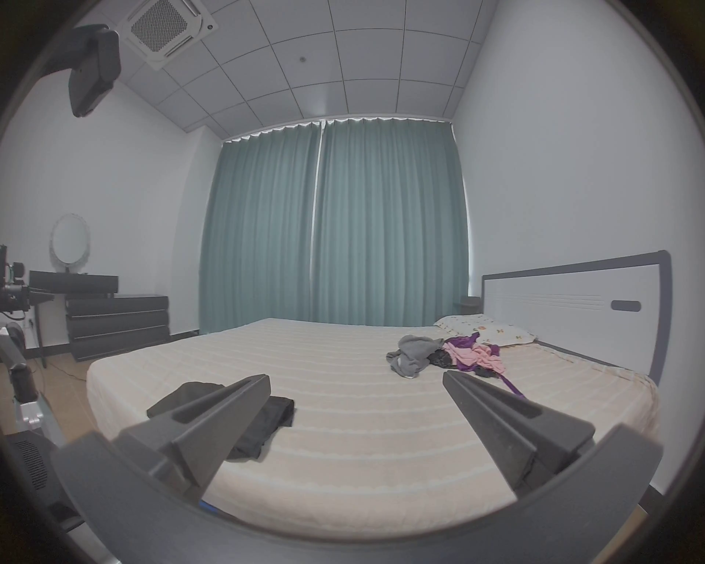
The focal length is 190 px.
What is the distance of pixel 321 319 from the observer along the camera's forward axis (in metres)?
1.989

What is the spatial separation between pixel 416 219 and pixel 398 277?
25.32 inches

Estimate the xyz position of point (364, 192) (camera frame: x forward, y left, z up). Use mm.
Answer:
(1966, -132, 979)

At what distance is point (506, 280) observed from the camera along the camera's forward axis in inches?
46.59

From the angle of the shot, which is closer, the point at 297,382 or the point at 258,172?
the point at 297,382

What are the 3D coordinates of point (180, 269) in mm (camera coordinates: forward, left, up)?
(1839, 2117, 163)

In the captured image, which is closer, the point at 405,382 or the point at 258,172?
the point at 405,382

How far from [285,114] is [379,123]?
4.012 ft

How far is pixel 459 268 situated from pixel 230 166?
10.785ft

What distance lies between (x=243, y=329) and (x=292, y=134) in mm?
2465

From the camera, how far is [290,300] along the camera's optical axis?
203.7 centimetres

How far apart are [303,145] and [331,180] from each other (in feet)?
2.242

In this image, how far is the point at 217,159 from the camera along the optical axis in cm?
218.5

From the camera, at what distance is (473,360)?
650 millimetres

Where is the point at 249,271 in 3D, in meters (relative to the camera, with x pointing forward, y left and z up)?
(2.109, 1.235, 0.133)

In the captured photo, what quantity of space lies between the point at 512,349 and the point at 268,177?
9.410 feet

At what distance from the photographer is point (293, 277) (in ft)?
6.694

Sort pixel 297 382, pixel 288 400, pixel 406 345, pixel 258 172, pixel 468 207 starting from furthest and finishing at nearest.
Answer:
pixel 258 172
pixel 468 207
pixel 406 345
pixel 297 382
pixel 288 400

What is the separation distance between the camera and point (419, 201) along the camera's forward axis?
6.236 ft

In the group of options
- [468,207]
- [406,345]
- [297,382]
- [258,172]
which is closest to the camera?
[297,382]

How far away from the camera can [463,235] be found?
1851 mm

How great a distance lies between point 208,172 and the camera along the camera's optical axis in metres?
2.065

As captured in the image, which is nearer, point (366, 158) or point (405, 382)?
point (405, 382)
